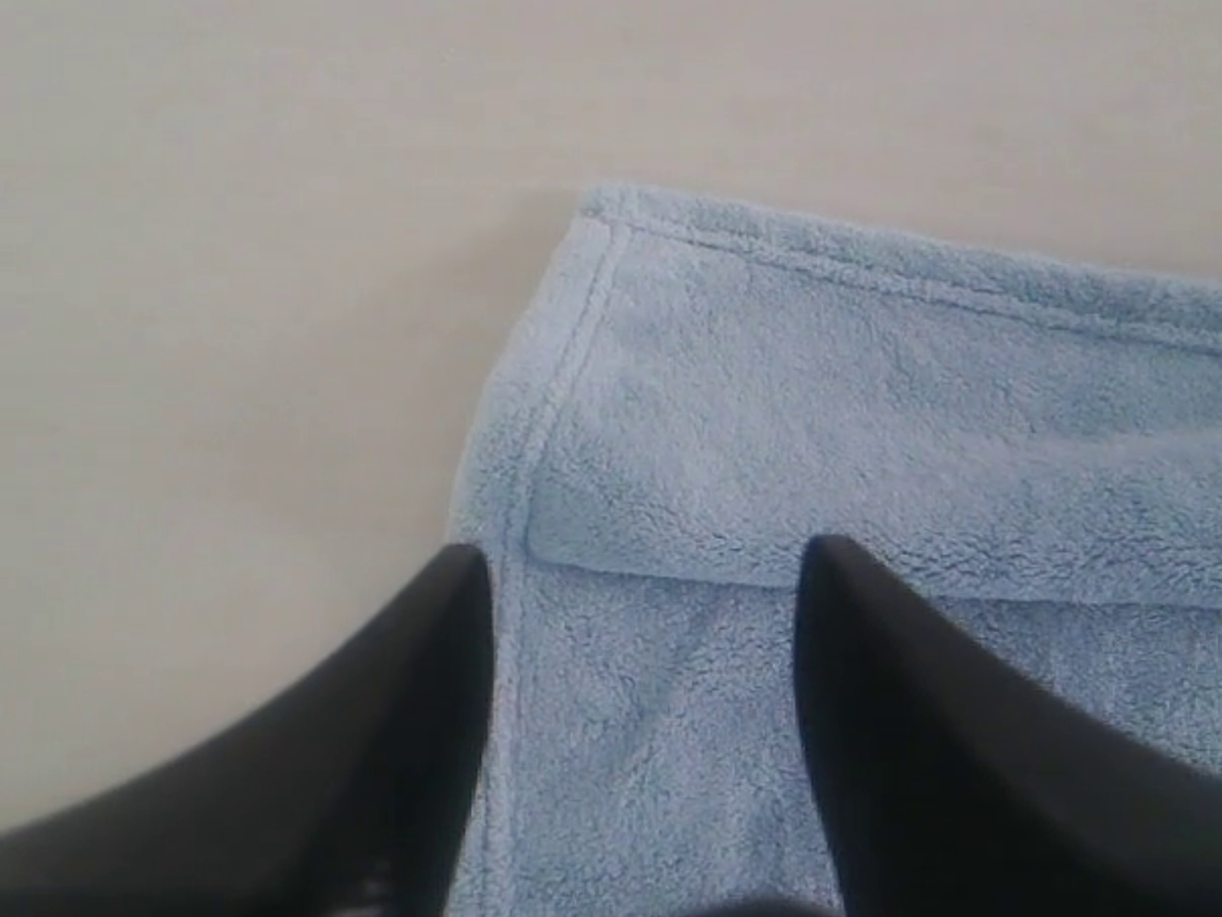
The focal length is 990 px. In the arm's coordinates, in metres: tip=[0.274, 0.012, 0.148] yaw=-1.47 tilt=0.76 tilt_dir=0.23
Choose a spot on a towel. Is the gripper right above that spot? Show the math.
Towel: pixel (852, 420)
Spot straight below the gripper: (720, 743)
Error right in the picture ≈ 0.041 m
Error up in the picture ≈ 0.091 m
Picture right, in the arm's axes = (cos(yaw), sin(yaw)) = (cos(-1.47), sin(-1.47)) = (0.101, -0.995)
Picture up, in the arm's axes = (-sin(yaw), cos(yaw)) = (0.995, 0.101)
Move = error right · picture right + error up · picture up = 0.041 · (0.101, -0.995) + 0.091 · (0.995, 0.101) = (0.095, -0.032) m
Target = tip + move = (0.274, 0.012) + (0.095, -0.032) = (0.369, -0.020) m
Length of the move = √(0.095² + (-0.032)²) = 0.100 m
Lined up (within 0.02 m)? 0.100 ≥ 0.02, so no
